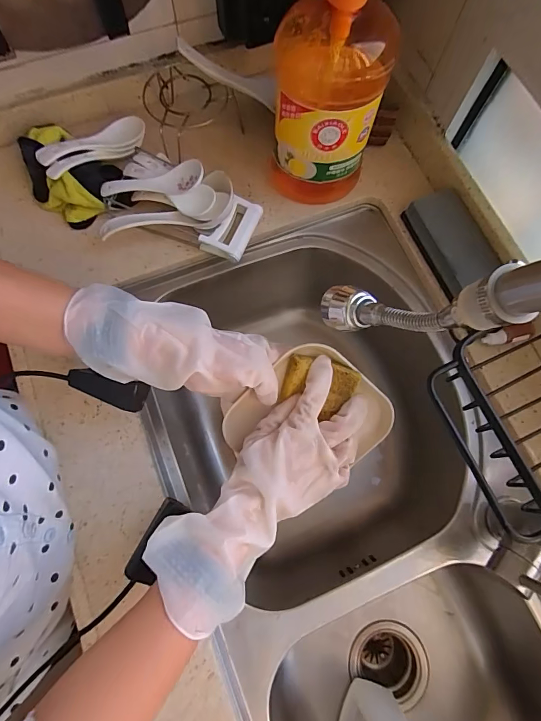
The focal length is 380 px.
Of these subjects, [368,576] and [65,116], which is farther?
[65,116]

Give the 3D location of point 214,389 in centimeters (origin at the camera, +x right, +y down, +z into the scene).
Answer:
(-5.3, 2.8, 36.1)

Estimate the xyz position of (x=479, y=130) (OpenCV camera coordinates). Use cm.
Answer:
(27.3, -30.1, 50.1)

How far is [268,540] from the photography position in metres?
0.331

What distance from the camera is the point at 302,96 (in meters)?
0.387

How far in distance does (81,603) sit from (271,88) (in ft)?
2.025

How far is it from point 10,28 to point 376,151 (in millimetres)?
451

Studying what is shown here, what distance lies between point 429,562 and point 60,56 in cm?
74.5

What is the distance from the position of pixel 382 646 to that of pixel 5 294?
0.677 m

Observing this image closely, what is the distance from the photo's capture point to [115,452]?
0.418 metres

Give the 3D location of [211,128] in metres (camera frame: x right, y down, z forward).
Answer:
(-0.085, -0.332, 0.549)

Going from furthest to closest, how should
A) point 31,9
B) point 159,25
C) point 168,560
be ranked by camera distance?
point 159,25
point 31,9
point 168,560

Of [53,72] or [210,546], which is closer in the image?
[210,546]

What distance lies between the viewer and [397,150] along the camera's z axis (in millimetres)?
559

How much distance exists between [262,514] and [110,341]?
199mm

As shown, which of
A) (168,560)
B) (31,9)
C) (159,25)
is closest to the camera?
(168,560)

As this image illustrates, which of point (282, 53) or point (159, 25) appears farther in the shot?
point (159, 25)

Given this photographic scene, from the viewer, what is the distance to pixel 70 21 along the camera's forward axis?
0.398 meters

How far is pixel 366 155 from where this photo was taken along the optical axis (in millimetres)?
550

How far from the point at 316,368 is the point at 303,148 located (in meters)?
0.258

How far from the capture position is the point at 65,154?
0.475 metres

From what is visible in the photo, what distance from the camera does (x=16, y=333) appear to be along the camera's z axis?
1.078ft

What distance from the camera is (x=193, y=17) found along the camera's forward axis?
49.0 centimetres
